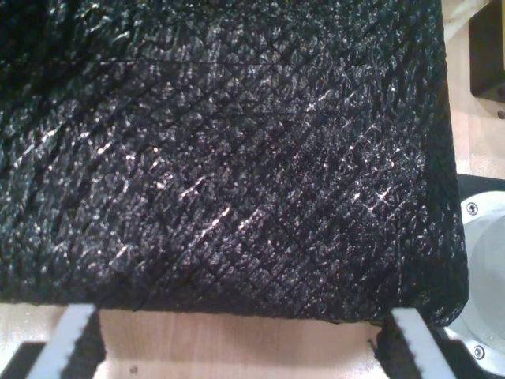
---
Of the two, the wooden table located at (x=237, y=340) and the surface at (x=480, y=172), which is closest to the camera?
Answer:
the wooden table located at (x=237, y=340)
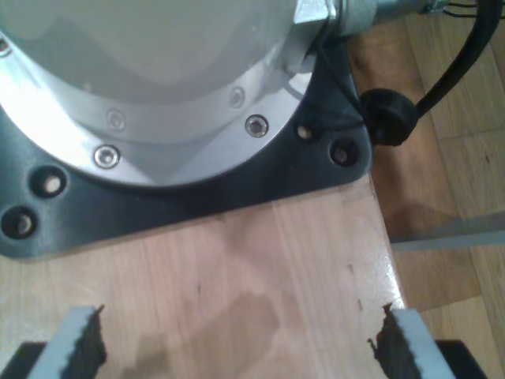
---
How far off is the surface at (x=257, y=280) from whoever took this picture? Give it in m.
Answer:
roughly 0.18 m
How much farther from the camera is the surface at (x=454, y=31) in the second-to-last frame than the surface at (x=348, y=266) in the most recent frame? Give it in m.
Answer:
0.18 m
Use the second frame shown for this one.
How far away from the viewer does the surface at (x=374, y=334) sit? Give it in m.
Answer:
roughly 0.19 m
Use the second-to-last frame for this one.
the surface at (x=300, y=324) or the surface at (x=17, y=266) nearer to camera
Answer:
the surface at (x=17, y=266)
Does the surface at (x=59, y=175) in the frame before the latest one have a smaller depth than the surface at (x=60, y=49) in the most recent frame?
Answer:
nope
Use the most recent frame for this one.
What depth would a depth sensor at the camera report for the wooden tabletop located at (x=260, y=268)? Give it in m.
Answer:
roughly 0.19 m
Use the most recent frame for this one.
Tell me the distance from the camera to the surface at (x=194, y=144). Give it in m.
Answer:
roughly 0.17 m
